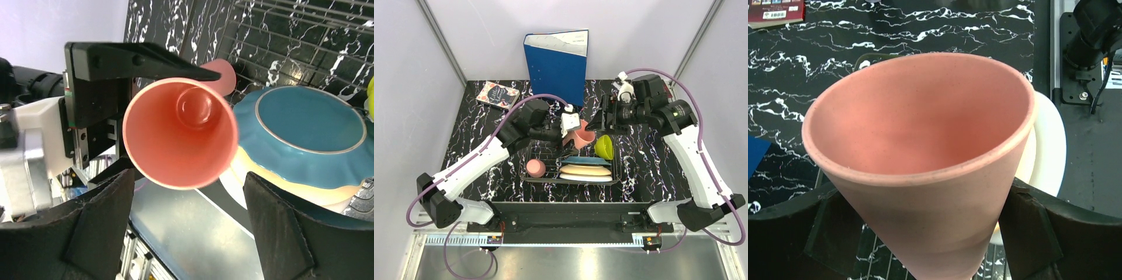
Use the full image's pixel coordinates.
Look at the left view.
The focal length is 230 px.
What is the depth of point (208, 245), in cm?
63.9
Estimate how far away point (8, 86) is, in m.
0.185
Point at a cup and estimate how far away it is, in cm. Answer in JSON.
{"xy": [181, 134], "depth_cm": 24.3}
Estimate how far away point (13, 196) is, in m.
0.126
